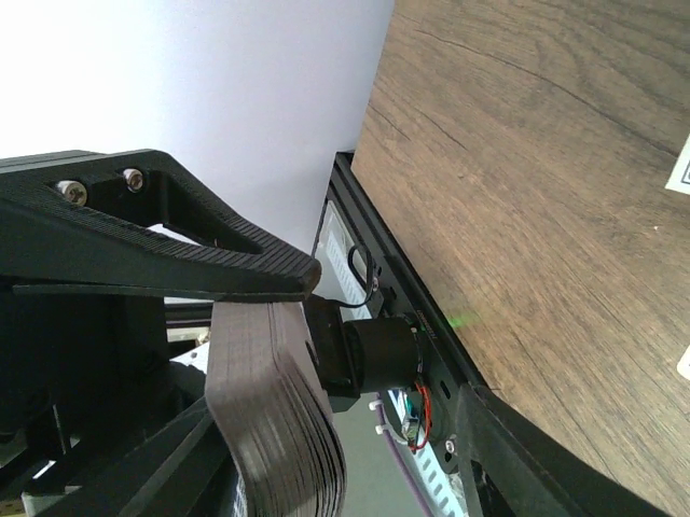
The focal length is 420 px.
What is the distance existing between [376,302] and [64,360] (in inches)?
12.95

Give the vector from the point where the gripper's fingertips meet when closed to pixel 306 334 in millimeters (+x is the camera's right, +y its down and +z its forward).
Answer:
(-10, -17, 2)

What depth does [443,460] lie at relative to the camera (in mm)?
332

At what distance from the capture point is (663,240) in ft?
0.617

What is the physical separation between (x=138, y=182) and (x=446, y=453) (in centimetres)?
30.7

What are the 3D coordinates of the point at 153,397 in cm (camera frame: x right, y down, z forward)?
(-7.0, 5.2, 15.5)

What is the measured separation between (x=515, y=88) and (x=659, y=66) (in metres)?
0.089

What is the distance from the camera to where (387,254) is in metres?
0.435

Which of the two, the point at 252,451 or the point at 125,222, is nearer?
the point at 252,451

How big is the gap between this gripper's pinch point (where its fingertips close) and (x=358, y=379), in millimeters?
247

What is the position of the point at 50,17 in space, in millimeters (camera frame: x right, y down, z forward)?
(-276, -227, 393)

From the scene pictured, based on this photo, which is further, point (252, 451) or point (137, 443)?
point (137, 443)

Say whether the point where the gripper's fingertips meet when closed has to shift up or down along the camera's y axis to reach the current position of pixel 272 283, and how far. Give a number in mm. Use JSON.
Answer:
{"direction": "up", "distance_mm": 29}

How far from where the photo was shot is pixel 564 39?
9.29 inches

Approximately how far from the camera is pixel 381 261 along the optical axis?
43.5cm

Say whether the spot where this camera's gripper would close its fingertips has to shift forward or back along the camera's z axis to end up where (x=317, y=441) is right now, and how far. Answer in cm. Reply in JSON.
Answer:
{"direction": "back", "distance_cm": 1.9}

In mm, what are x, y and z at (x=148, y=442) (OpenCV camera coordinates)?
(-31, 29, 65)

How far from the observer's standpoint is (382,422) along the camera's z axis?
0.429 metres

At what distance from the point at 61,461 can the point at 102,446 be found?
0.037 feet

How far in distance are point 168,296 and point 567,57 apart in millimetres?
248

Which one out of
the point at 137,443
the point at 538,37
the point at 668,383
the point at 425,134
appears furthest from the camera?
the point at 425,134

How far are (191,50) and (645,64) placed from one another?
1.359ft

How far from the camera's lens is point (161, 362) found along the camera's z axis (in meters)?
0.171

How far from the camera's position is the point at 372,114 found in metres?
0.468

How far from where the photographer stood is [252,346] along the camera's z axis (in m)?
0.081

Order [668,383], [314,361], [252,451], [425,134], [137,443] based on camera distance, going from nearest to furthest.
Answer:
[252,451] → [314,361] → [137,443] → [668,383] → [425,134]

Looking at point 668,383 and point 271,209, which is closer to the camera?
point 668,383
